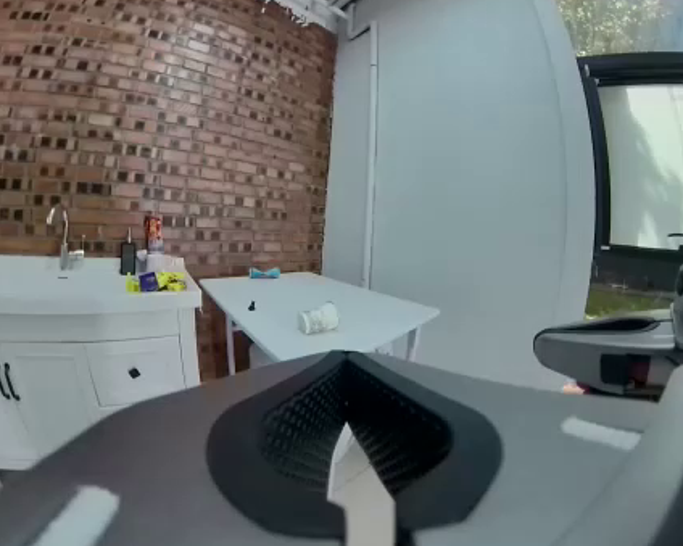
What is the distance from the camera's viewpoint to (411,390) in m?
0.074

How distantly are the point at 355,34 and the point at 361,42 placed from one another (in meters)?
0.117

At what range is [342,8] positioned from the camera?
47.97 inches

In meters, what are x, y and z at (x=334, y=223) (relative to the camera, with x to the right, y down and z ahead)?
(-0.047, -0.317, 1.515)

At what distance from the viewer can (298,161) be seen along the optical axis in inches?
53.40

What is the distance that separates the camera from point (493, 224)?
83.9 cm

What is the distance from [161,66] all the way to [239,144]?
0.562m

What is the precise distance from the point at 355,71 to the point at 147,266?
1602 millimetres

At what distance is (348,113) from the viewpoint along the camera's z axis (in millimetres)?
1322

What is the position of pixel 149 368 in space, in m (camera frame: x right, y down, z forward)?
(-0.586, 0.314, 0.631)

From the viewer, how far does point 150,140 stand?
0.823 metres

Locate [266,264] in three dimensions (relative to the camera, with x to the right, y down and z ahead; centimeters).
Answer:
(-42.8, -4.0, 136.2)

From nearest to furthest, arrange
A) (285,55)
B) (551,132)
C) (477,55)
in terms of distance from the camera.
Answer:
(551,132)
(477,55)
(285,55)

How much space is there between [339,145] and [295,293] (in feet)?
3.369

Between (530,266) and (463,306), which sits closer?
(530,266)

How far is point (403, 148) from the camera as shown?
1.080 metres

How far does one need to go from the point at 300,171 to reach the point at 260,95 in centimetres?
50.6

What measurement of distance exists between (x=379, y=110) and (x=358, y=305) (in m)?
1.059

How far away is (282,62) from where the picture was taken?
1116 millimetres

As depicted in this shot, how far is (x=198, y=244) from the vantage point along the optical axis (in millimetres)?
1088

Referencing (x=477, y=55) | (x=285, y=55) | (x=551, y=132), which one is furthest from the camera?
(x=285, y=55)

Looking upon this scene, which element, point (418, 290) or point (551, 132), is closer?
point (551, 132)

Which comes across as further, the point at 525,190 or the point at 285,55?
the point at 285,55
